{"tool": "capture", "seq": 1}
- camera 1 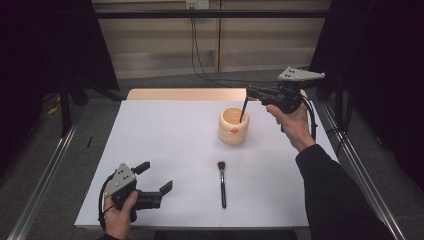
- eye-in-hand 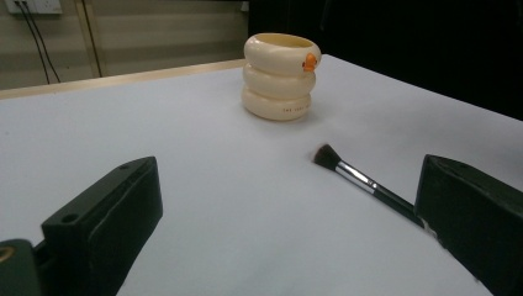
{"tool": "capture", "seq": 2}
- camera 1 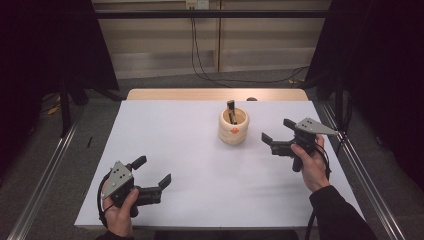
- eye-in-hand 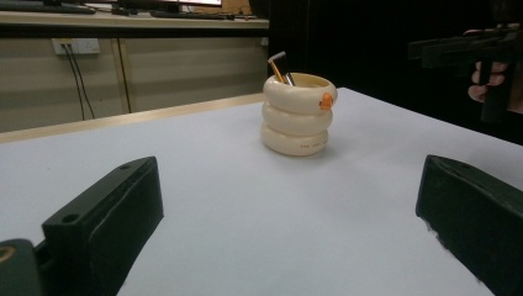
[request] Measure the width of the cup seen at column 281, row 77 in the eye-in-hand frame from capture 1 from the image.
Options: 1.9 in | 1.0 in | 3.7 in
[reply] 3.7 in
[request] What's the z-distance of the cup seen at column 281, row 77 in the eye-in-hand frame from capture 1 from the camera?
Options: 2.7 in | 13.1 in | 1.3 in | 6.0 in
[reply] 13.1 in
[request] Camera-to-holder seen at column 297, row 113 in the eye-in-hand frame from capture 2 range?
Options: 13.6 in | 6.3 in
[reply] 13.6 in
